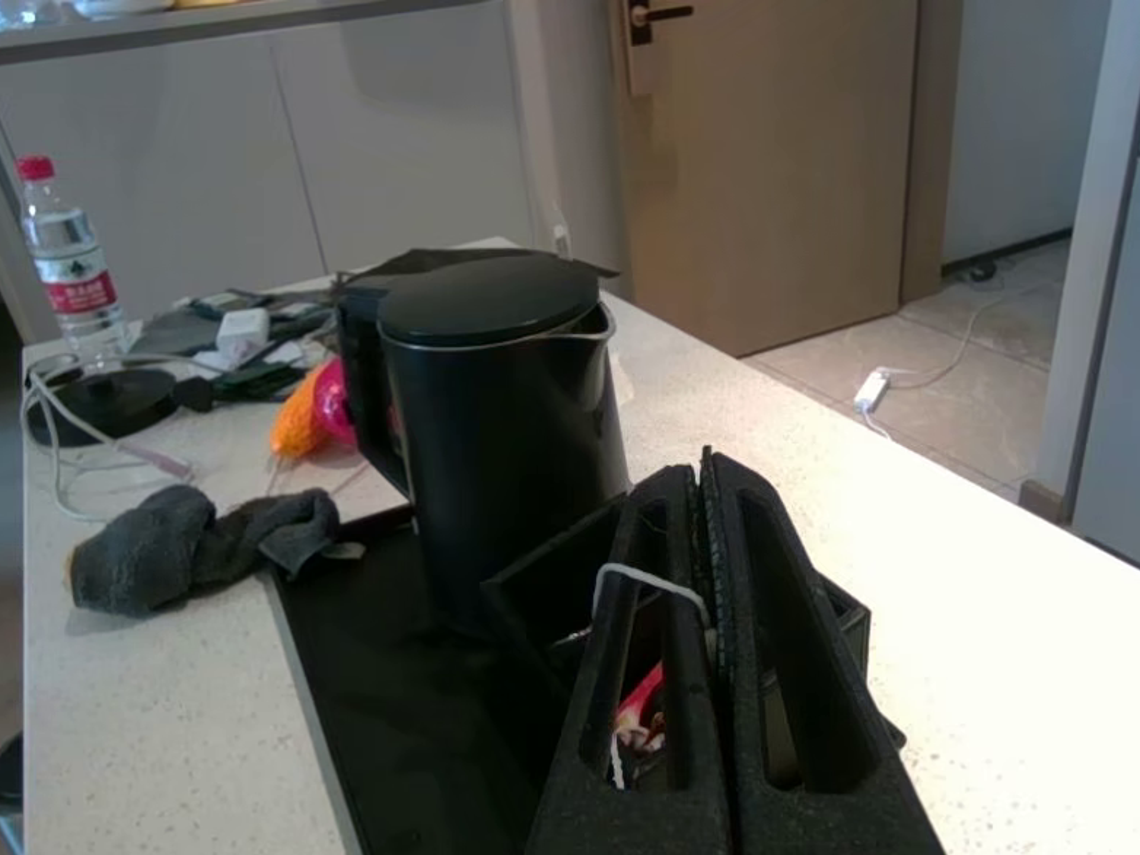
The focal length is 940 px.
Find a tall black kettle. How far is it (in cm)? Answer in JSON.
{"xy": [474, 337], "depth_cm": 45.1}
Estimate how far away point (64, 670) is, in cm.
56.7
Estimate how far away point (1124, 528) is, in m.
1.65
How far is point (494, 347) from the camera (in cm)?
44.9
